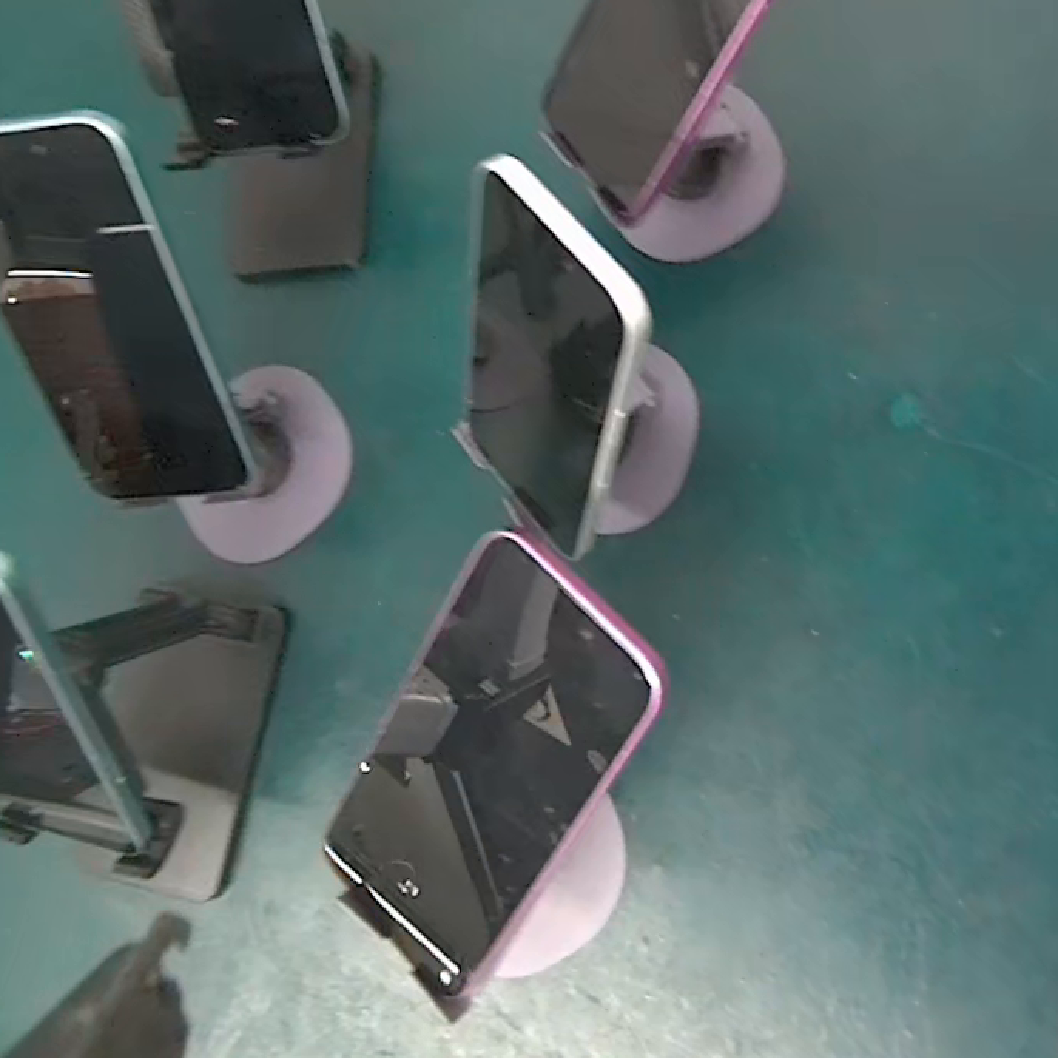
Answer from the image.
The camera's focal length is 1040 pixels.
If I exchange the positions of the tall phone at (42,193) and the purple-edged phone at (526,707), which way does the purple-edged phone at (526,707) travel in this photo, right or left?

Left.

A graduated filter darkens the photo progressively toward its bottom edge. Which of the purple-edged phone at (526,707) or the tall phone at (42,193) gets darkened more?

The purple-edged phone.

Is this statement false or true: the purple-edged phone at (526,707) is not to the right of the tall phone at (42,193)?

False.

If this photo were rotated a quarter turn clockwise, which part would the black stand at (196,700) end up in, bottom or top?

Top.

